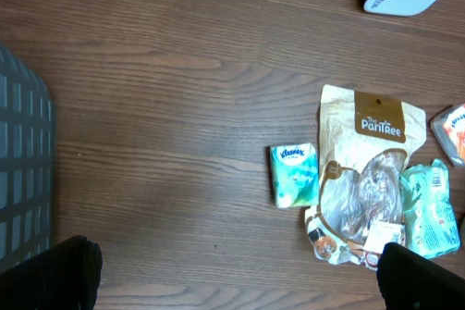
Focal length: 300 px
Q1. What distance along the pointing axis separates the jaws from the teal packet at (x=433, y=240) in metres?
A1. 0.224

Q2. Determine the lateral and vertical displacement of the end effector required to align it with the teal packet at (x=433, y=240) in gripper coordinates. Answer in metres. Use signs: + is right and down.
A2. [+0.255, +0.205]

